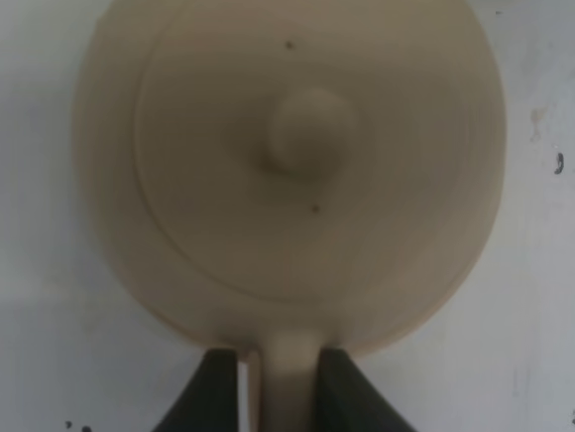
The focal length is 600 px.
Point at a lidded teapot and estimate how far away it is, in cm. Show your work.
Location: (287, 164)
Edge pixels: (90, 214), (495, 214)
Size in the image = 495 - 90 = 405 px
Physical size ≈ 10.7 cm
Depth = focal length * physical size / size in the image = 600 * 10.7 / 405 = 15.9 cm
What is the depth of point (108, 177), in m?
0.155
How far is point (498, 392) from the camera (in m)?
0.171
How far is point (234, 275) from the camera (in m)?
0.150
